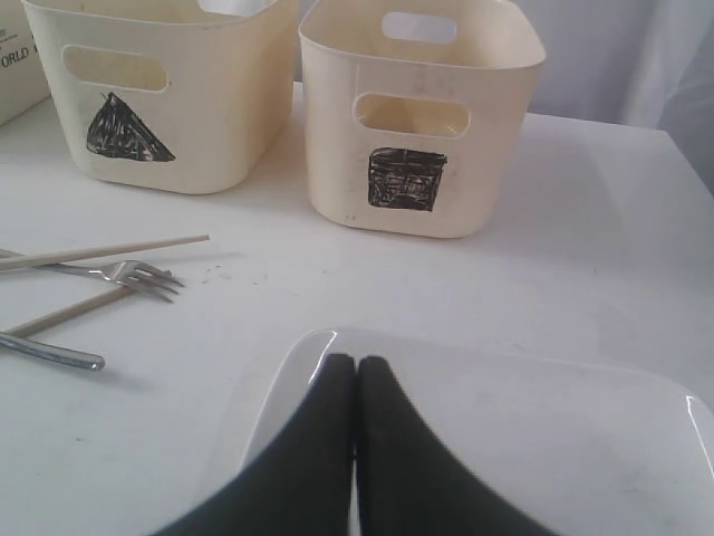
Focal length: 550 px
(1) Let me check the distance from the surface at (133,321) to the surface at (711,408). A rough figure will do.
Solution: Measured in 3D, the distance from the surface at (133,321) to the surface at (711,408) is 37cm.
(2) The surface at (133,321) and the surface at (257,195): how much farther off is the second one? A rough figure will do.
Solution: Compared with the surface at (133,321), the surface at (257,195) is farther from the lens by 14cm.
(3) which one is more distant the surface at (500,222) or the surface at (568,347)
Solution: Between the surface at (568,347) and the surface at (500,222), the one that lies farther from the camera is the surface at (500,222).
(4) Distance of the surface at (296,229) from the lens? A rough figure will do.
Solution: The z-distance from the camera to the surface at (296,229) is 46cm.
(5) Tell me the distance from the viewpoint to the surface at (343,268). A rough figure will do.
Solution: The distance from the camera to the surface at (343,268) is 42cm.
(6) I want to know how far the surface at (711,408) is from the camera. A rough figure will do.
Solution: The surface at (711,408) is at a depth of 33cm.
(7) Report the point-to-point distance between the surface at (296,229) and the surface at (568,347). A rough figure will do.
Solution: The direct distance between the surface at (296,229) and the surface at (568,347) works out to 23cm.
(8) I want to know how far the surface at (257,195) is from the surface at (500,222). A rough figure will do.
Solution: The 3D distance between the surface at (257,195) and the surface at (500,222) comes to 22cm.
